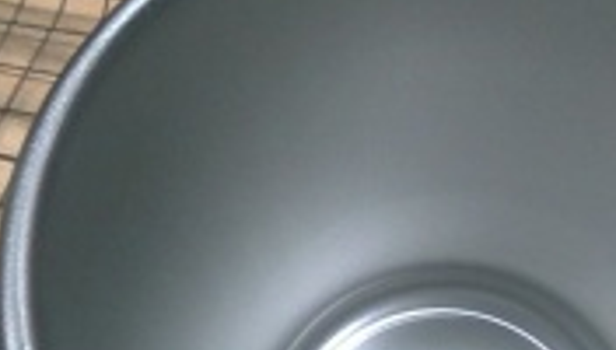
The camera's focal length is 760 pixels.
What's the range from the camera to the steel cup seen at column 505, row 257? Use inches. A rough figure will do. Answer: about 5 in
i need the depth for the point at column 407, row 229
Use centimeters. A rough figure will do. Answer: about 12 cm
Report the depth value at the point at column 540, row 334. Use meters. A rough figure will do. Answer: about 0.12 m
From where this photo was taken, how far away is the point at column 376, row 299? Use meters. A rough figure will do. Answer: about 0.12 m
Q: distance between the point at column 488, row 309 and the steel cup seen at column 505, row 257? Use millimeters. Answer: about 11 mm
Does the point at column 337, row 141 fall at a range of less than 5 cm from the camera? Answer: no
